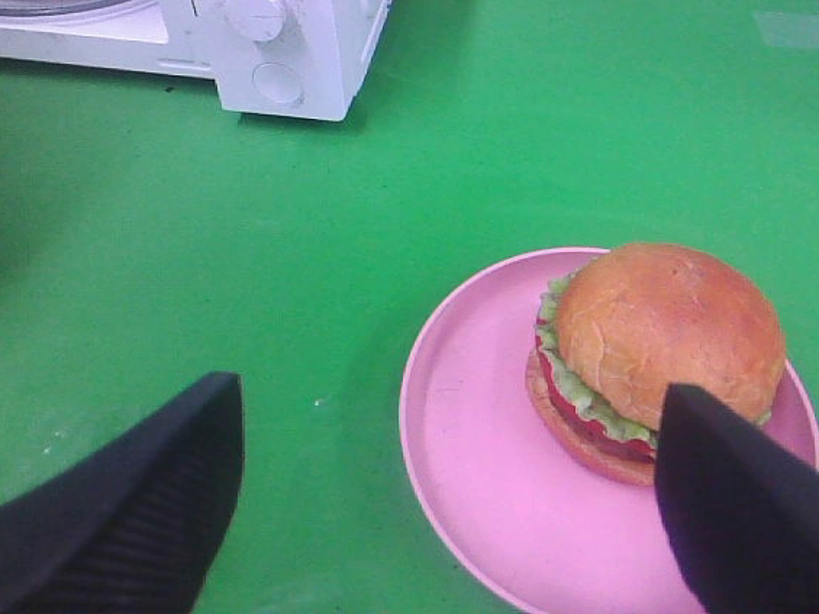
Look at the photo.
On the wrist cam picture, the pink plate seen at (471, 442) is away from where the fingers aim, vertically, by 16.1 centimeters down.
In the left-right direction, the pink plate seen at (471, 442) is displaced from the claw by 1.1 centimeters to the right.
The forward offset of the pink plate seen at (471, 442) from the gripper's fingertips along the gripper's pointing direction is 21.4 centimeters.
